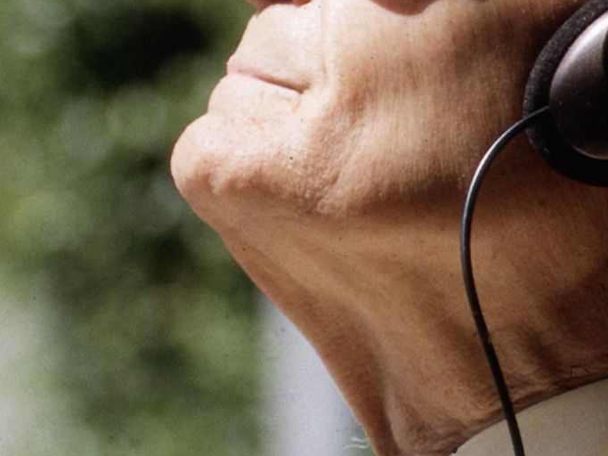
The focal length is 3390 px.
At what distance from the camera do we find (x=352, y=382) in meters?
3.52

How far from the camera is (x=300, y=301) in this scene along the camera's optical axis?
3.40 metres

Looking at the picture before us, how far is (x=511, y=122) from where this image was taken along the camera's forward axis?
10.1 ft

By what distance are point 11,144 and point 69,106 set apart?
0.27 metres

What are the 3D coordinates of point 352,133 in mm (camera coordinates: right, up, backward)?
(43, 85, -3027)

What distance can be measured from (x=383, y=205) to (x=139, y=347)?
6.45 m

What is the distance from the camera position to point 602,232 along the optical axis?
310 cm

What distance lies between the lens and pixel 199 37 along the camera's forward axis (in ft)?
30.3

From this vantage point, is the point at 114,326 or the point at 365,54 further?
the point at 114,326

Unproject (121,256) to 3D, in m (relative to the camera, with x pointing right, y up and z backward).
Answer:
(-0.50, -0.08, -9.34)

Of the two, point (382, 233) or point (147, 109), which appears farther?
point (147, 109)

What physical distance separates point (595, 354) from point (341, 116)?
37 cm

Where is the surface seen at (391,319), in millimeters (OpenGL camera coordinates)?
(83, -87, -3244)

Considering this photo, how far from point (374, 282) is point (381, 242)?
0.42ft

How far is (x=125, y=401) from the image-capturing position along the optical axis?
9384mm

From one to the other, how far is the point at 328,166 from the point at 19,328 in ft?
21.5

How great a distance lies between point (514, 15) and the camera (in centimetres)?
311

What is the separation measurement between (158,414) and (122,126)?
2.67 ft

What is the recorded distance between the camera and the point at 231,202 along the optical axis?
3.13 metres

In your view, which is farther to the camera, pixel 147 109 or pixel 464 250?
pixel 147 109

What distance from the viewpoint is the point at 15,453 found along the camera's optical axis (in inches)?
365
